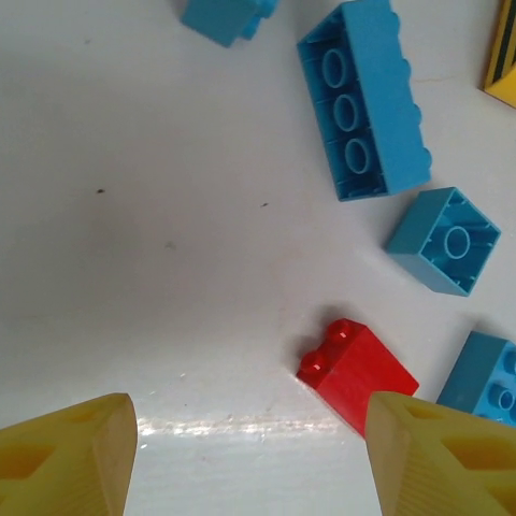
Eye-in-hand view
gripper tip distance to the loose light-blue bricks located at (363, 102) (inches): 4.3
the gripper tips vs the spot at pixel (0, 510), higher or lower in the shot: higher
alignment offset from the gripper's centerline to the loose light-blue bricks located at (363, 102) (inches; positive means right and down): 1.5, -2.3
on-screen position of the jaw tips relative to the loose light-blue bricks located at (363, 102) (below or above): below
